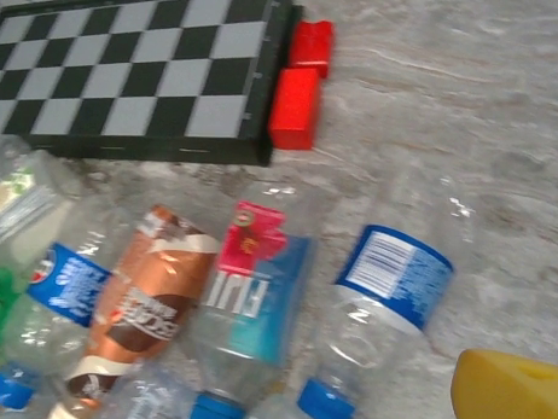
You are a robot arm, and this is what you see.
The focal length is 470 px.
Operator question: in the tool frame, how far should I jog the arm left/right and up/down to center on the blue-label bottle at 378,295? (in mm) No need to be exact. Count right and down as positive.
[86, 82]
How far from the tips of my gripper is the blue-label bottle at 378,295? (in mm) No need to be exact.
181
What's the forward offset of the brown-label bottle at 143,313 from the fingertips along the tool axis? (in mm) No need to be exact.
169
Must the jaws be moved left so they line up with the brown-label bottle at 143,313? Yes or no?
yes
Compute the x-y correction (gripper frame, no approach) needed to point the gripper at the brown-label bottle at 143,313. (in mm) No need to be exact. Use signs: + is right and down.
[-47, 120]
